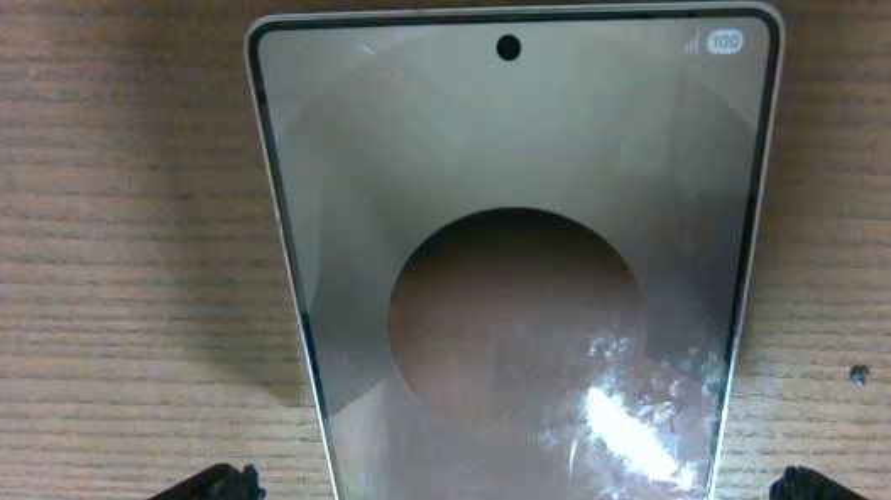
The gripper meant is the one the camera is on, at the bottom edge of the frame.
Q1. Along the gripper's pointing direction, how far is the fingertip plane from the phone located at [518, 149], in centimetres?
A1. Around 2.1 centimetres to go.

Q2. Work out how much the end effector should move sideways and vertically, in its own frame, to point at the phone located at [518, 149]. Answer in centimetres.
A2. It's 0.1 centimetres to the right and 5.5 centimetres up.

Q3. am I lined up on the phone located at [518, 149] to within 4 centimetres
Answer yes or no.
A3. no

